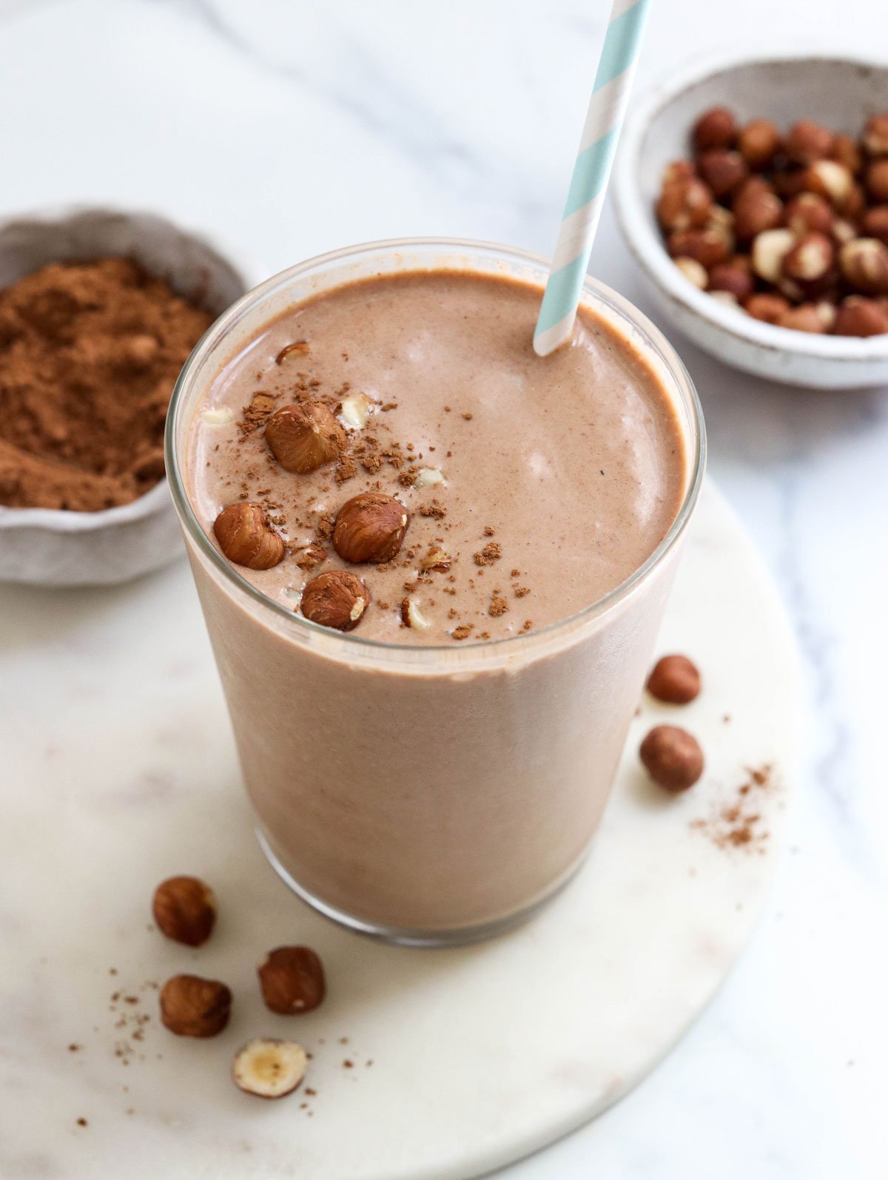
**Depth to the chocolate hazelnut smoothie at [430, 571], please. (in mm)**
338 mm.

**Find the distance between the hazelnut at [305, 436] and the camera. (in mm)**
346 mm.

**From this vantage point, how far off is the spot at [498, 803] (mm)?**
364 mm.

**Is the camera more than 800 mm away from the spot at [163, 995]?**
Nope.

**distance from the chocolate hazelnut smoothie at [430, 571] to the hazelnut at [305, 436] (mm)?**
32 mm.

**I need to know if the spot at [209, 801] is closer than 850 mm to the camera.**
Yep.

**How distant is the spot at [209, 801] from the spot at [163, 995] (mm)?**
48 mm.

